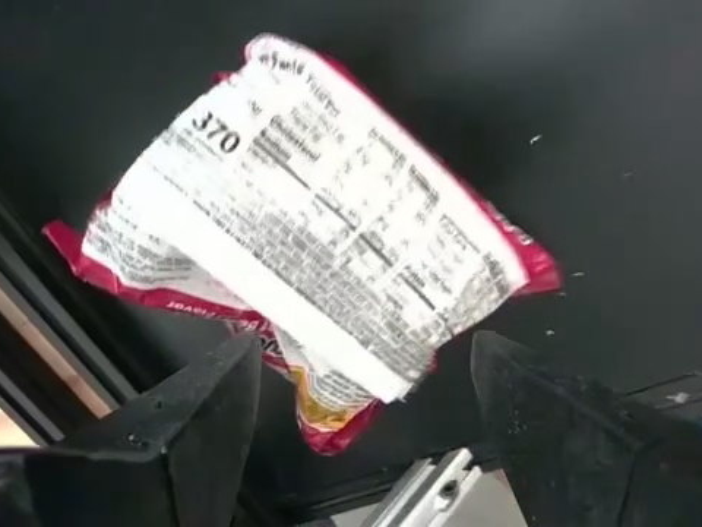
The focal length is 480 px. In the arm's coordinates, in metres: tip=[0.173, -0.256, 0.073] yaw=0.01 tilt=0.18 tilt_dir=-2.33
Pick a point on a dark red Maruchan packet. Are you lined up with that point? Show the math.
Dark red Maruchan packet: at (319, 233)
Where the gripper would land: (369, 338)
Gap right in the picture ≈ -0.013 m
Gap up in the picture ≈ 0.025 m
Picture right, in the arm's axes = (cos(yaw), sin(yaw)) = (cos(0.01), sin(0.01)) = (1.000, 0.010)
Picture up, in the arm's axes = (-sin(yaw), cos(yaw)) = (-0.010, 1.000)
Move = gap right · picture right + gap up · picture up = -0.013 · (1.000, 0.010) + 0.025 · (-0.010, 1.000) = (-0.013, 0.025) m
Goal = tip + move = (0.173, -0.256) + (-0.013, 0.025) = (0.160, -0.231) m
Length of the move = √((-0.013)² + 0.025²) = 0.028 m
Lined up (within 0.02 m)? 0.028 ≥ 0.02, so no
